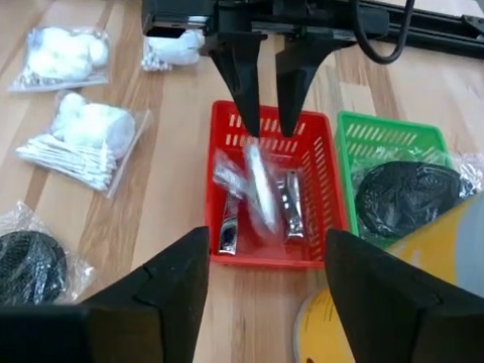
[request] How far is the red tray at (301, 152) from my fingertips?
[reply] 249 millimeters
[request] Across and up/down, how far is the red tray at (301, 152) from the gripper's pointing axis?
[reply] 58 millimeters to the right, 36 millimeters down
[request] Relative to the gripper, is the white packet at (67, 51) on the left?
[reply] yep
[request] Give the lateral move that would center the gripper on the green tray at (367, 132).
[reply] 125 millimeters to the right
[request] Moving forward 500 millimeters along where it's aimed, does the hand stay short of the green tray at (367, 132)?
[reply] nope
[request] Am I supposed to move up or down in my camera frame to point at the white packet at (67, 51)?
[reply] up
